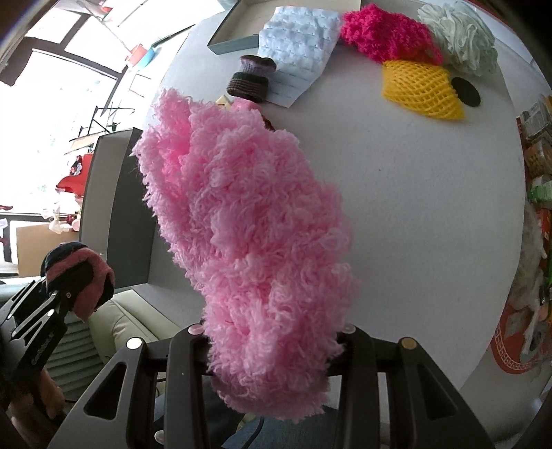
> how far is the point at [443, 287] from the point at [168, 303] in real life
(Unit: cm) Just the number.
40.8
> What depth would a depth sensor at the camera report for the point at [193, 82]? (Unit: cm) Just the number.
31.9
> Find the distance between the point at [367, 223] and the point at [359, 82]. (Unit: cm) Just the number.
18.5
> I wonder if the point at [359, 82] is further away from the camera than the point at [437, 182].
yes
> What is the depth value of the point at [367, 223]? (Unit: cm) Just the number.
20.9
> Distance of the point at [306, 255] from the lens? (Unit: cm) Just the number.
7.1
